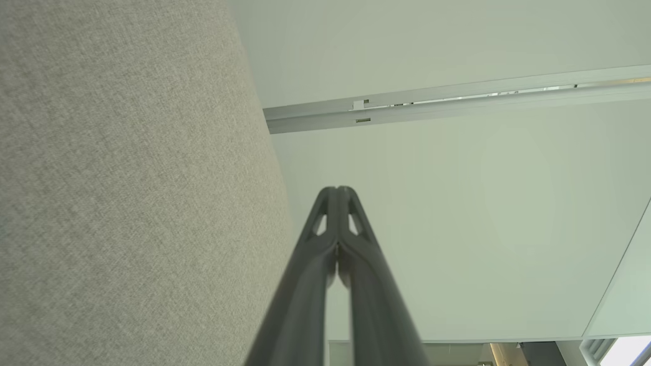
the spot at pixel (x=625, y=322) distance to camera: 1056 millimeters
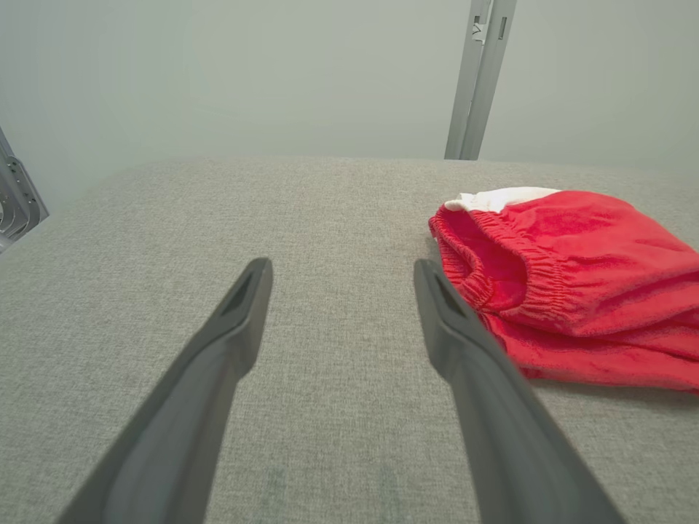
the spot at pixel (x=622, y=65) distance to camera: 632 millimeters
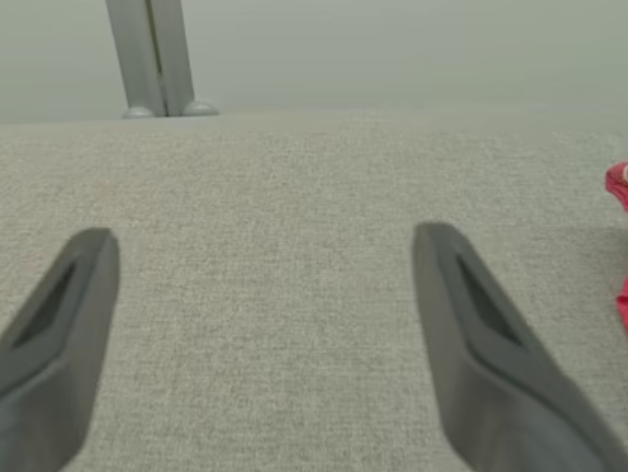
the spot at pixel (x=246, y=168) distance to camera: 389 millimeters
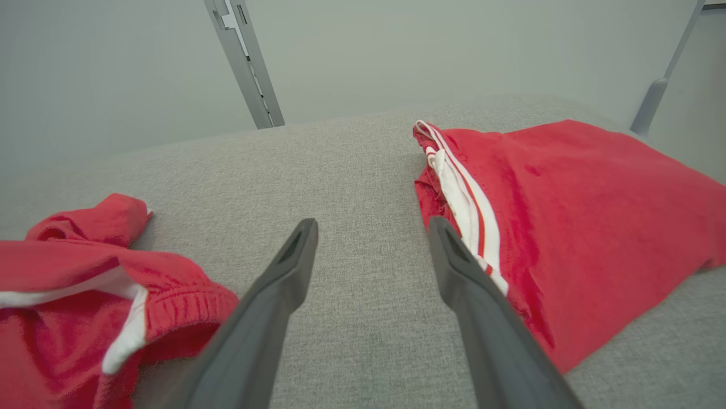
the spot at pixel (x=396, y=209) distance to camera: 224 millimeters
